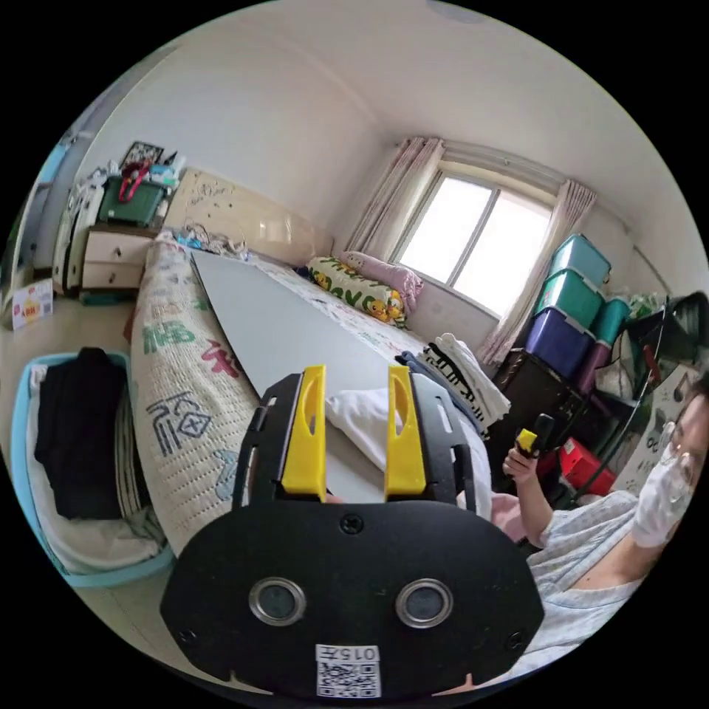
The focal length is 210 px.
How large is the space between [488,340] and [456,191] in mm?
2401

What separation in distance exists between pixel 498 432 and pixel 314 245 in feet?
10.970

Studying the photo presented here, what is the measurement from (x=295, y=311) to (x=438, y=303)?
6.831 ft

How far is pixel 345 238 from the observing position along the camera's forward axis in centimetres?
292.0

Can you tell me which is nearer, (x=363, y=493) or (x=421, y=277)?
(x=363, y=493)

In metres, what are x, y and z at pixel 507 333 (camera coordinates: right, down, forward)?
(1.545, -0.296, 1.782)

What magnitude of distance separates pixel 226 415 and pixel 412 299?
2.345m

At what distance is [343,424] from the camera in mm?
304

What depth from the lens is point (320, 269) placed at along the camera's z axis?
225.1 cm

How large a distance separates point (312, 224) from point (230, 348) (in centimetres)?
309.8

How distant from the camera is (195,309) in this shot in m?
0.473

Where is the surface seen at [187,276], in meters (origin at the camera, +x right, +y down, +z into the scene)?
(-0.718, -0.363, 0.658)

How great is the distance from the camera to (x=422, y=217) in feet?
8.604

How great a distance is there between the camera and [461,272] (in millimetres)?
2418

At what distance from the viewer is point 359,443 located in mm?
287

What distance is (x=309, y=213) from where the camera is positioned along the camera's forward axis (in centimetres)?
254.0

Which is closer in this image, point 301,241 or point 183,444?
point 183,444

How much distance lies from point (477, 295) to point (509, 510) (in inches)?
94.44

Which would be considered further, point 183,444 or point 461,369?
point 461,369

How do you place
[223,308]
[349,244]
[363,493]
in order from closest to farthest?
[363,493], [223,308], [349,244]

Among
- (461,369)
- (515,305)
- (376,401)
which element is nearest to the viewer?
(376,401)

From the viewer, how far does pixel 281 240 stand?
2455 mm

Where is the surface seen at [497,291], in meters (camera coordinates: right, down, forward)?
(1.760, -0.888, 2.157)
